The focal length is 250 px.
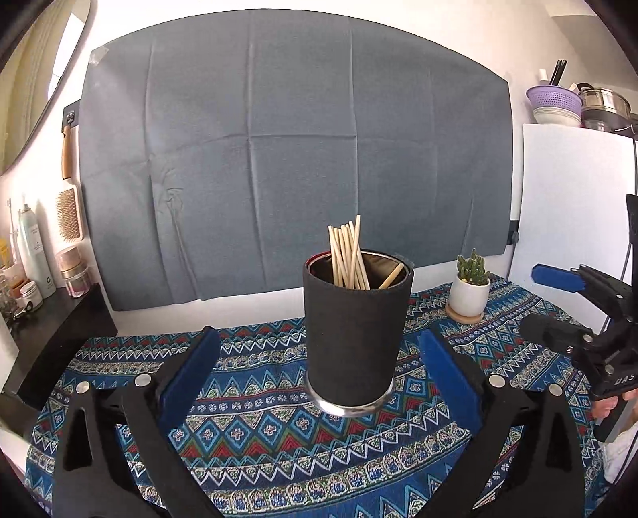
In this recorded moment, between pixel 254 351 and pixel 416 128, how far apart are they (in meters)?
0.548

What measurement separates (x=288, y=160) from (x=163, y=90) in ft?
0.955

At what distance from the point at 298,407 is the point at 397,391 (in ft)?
0.405

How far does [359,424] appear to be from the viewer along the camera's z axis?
228 mm

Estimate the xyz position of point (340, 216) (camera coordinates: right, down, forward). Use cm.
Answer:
(4.3, -8.5, 48.8)

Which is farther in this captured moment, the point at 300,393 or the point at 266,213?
the point at 266,213

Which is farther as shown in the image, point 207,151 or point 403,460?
point 207,151

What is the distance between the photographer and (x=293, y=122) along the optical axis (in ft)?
1.317

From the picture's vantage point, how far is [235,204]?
0.425 metres

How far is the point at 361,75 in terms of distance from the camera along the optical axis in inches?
15.62

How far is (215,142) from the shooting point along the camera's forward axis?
0.376 meters

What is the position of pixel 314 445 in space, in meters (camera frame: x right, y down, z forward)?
(-0.004, 0.192, 0.201)

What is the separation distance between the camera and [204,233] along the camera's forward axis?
427 mm

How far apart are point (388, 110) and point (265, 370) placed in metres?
0.528

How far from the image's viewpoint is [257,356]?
1.101 feet

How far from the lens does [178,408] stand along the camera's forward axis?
2.48 inches

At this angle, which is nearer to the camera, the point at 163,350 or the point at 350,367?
the point at 350,367

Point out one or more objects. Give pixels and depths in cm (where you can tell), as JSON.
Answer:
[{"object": "white pot", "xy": [470, 295], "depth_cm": 37.2}, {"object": "grey cloth", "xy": [295, 158], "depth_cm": 42.6}, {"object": "dark shelf", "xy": [59, 319]}, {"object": "black cylindrical holder", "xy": [353, 339], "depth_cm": 20.6}, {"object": "patterned blue tablecloth", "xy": [279, 431], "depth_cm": 21.8}]
